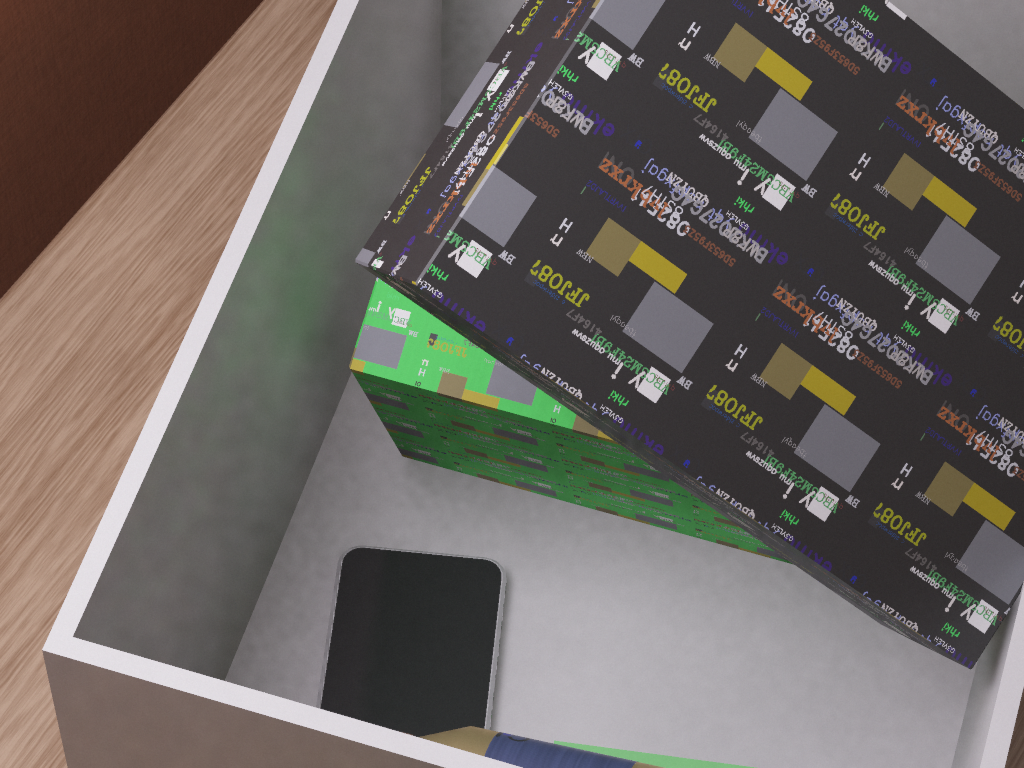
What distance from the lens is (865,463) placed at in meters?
0.932

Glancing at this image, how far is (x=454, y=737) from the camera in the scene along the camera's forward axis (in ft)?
3.481

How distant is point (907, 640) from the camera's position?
3.885 ft

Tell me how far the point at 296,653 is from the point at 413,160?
0.226 metres

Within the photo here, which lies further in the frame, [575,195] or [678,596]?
[678,596]

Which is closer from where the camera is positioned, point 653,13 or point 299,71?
point 653,13

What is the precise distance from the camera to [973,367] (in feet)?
3.084

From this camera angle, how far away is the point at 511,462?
1.164 metres

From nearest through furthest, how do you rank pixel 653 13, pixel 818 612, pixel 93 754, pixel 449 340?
pixel 653 13 → pixel 93 754 → pixel 449 340 → pixel 818 612

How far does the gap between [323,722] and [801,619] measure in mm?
327

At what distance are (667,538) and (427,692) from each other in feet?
0.411

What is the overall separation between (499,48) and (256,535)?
0.292m

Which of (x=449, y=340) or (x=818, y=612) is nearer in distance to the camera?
(x=449, y=340)

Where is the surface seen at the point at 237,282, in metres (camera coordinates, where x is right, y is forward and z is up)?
(-0.095, 1.015, 0.035)

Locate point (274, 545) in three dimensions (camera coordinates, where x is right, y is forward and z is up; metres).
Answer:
(-0.097, 1.190, -0.066)

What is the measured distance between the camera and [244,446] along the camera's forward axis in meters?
1.091

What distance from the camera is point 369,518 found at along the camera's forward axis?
3.968 ft

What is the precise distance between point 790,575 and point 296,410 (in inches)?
8.45

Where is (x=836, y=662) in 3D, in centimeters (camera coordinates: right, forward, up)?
(13.1, 117.8, -11.2)

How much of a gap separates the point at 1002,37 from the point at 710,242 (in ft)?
0.954

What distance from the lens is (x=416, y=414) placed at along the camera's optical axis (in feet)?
3.681

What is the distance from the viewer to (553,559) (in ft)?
3.940

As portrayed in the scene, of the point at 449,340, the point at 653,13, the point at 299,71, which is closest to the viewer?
the point at 653,13
